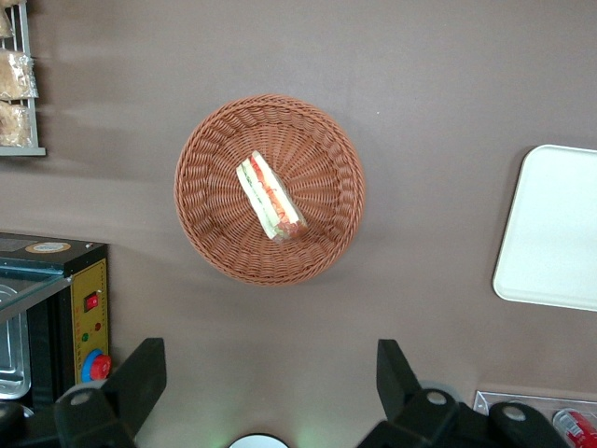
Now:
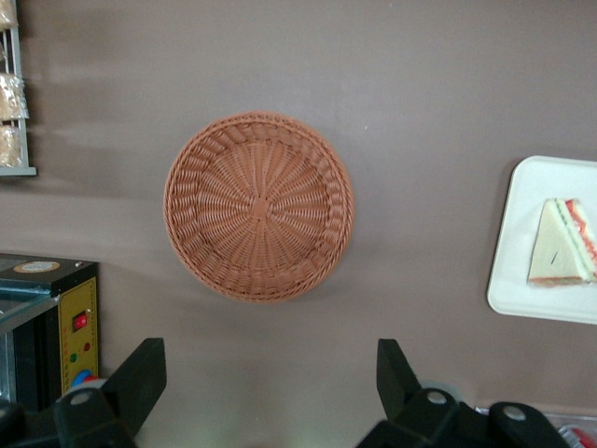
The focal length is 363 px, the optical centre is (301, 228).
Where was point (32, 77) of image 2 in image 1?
[41, 56]
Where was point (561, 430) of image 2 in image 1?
[559, 414]
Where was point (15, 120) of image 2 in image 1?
[24, 100]
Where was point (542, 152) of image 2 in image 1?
[554, 141]
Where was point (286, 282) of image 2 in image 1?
[296, 266]
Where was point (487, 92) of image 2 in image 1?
[501, 78]
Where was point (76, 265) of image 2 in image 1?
[87, 246]
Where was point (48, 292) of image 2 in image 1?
[60, 272]
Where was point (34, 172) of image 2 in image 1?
[43, 152]
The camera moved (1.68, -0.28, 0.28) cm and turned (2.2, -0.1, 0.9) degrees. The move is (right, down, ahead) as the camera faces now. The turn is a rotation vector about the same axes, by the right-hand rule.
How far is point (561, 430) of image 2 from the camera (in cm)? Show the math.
Same point in image 1: (559, 414)
Lens distortion: small
Without the rotation = (559, 414) rotated by (-2.2, 0.1, -0.9) degrees = (568, 428)
Parallax in x = 568 - 561 = 7 px, too small to triangulate
Depth by eye ≈ 64.5 cm
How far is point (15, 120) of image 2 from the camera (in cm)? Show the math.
Same point in image 1: (24, 100)
Lens distortion: small
Without the rotation = (24, 100) rotated by (-2.2, 0.1, -0.9) degrees = (27, 120)
Parallax in x = 27 - 15 = 12 px
Pixels from centre = 27 - 301 = -274 px
Depth = (focal length * move right - pixels from centre * move ahead) / parallax = (363 * 1.68 - (-274) * 0.28) / 12 = (609.84 - (-76.72)) / 12 = 686.56 / 12 = 57.2 cm
